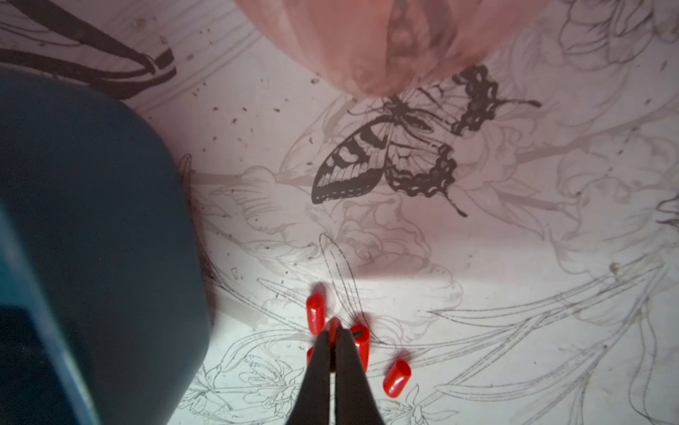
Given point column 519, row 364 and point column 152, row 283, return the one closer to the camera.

point column 152, row 283

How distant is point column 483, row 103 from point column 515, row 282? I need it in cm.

approx. 7.4 centimetres

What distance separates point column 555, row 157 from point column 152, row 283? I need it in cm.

approx. 15.5 centimetres

